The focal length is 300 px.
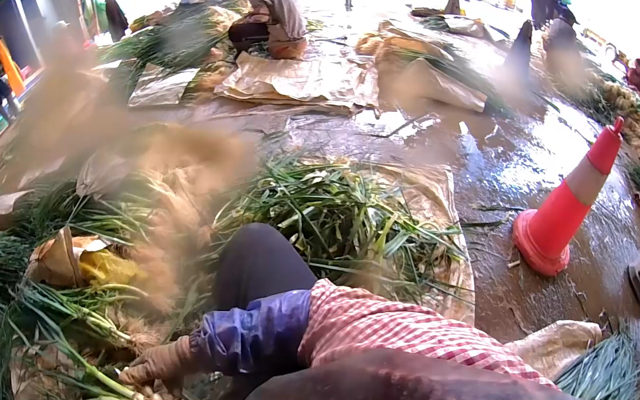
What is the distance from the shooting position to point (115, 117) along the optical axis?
58.93 inches

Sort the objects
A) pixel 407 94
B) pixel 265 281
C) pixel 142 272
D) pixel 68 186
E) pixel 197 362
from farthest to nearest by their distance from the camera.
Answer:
pixel 407 94
pixel 68 186
pixel 142 272
pixel 265 281
pixel 197 362

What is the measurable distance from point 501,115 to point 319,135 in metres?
1.17

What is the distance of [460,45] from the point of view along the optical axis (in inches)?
101.06

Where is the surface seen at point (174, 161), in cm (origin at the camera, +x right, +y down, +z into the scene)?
(-53.5, -15.6, 100.8)

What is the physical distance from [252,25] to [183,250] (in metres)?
1.85

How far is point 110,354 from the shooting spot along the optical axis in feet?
1.79

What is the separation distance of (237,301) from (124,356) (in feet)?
1.39

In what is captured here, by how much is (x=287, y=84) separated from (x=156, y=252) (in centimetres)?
126.8

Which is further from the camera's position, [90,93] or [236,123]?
[90,93]

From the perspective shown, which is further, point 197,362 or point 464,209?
point 464,209

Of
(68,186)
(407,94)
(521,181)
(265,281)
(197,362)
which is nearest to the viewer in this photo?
(197,362)

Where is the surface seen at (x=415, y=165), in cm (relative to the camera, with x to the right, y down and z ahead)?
(42.1, -16.0, 126.6)

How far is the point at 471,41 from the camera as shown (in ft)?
8.93

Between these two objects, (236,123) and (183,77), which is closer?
(236,123)

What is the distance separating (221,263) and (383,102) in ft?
4.63

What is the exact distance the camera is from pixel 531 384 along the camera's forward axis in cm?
11.8

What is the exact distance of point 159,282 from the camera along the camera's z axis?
737mm

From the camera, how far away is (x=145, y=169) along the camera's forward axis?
909 millimetres

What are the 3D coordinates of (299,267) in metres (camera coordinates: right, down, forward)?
(-0.038, 0.129, 0.564)

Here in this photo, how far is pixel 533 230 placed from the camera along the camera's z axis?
0.93 meters

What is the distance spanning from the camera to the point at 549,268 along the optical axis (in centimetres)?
89.6

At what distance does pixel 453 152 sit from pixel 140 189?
4.400ft
